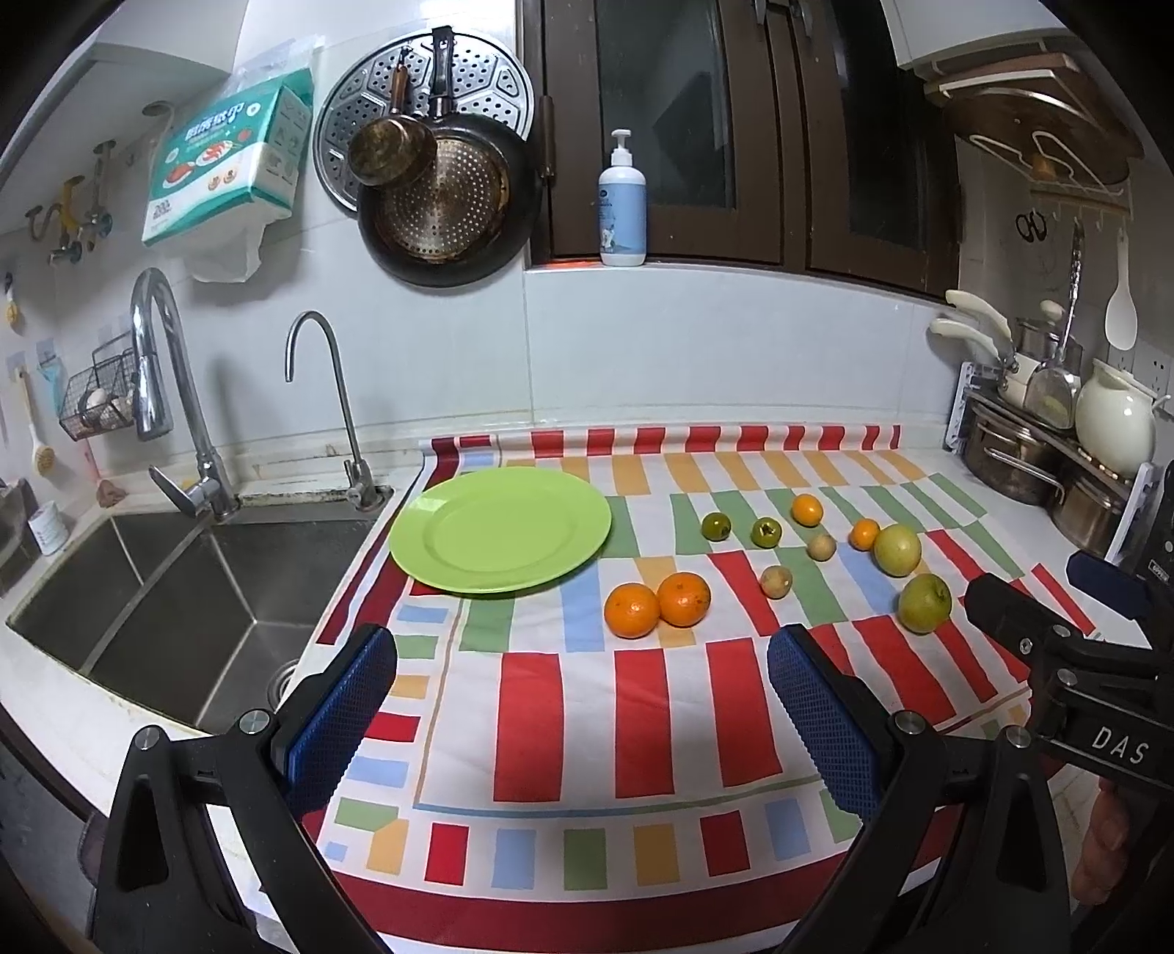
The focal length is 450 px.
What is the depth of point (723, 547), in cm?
41.6
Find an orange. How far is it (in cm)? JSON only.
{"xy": [682, 594], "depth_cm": 31.9}
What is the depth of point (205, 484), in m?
0.49
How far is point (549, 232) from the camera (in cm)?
53.5
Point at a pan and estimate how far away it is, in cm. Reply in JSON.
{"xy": [450, 227], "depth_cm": 43.0}
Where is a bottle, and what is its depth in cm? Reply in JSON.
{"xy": [621, 183], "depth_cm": 45.1}
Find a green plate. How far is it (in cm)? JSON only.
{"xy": [499, 528], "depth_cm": 45.2}
